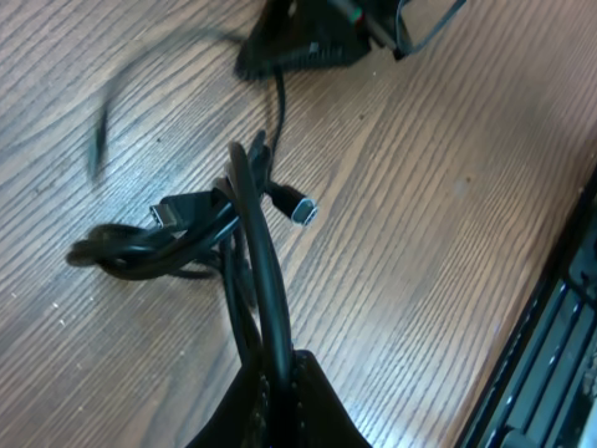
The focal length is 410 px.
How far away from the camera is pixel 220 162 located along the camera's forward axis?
0.280m

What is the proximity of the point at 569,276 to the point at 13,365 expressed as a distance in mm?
402

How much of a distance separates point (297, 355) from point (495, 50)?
0.402m

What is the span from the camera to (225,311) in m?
0.266

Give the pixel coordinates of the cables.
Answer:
(250, 249)

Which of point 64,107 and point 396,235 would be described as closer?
point 64,107

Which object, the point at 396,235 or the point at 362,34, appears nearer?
the point at 362,34

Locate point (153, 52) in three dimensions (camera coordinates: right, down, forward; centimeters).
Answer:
(-10.0, -11.8, 27.6)

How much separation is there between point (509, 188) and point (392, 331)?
0.173 meters

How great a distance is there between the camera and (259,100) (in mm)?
297

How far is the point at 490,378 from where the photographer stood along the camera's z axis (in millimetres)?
324

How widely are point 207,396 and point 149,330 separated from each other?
0.182ft

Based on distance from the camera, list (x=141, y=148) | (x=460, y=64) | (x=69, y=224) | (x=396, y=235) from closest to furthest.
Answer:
1. (x=69, y=224)
2. (x=141, y=148)
3. (x=396, y=235)
4. (x=460, y=64)

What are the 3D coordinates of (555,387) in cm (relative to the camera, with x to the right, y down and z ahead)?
(20.4, 13.0, 32.3)

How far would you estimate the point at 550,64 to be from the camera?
40.8cm

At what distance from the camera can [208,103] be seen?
28.4 cm

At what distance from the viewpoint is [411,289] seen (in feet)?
1.033

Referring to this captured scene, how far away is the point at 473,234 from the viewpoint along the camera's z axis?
34.3cm
